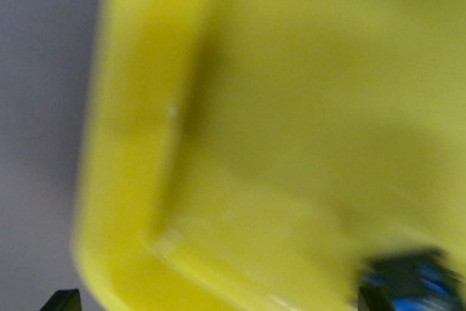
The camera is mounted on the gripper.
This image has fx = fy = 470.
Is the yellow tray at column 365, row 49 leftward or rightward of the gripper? Right
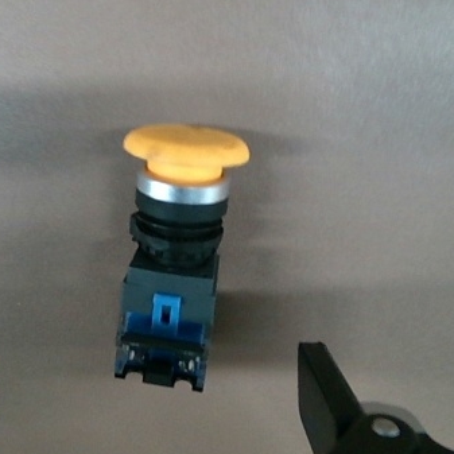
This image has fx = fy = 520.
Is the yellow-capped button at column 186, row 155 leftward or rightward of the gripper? Right
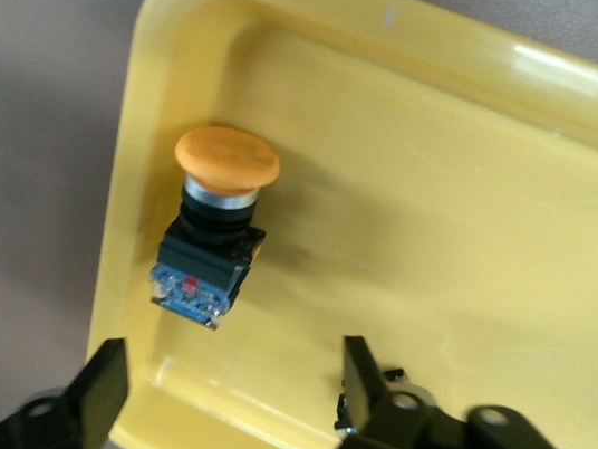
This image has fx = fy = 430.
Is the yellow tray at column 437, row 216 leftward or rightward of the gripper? Right
